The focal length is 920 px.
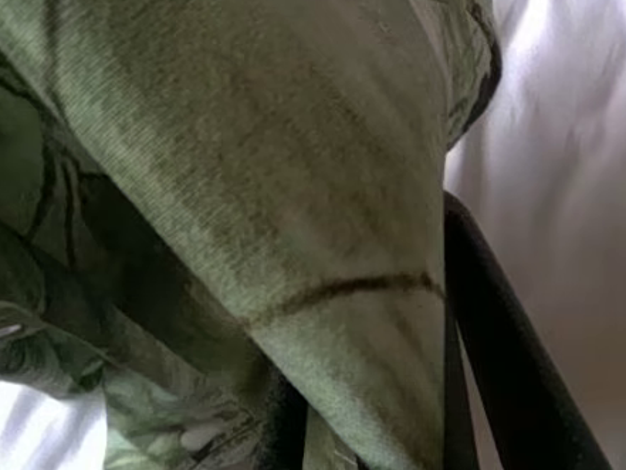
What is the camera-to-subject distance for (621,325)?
19.99 inches

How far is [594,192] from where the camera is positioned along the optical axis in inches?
20.00

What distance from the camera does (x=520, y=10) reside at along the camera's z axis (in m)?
0.510

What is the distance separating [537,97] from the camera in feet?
1.672
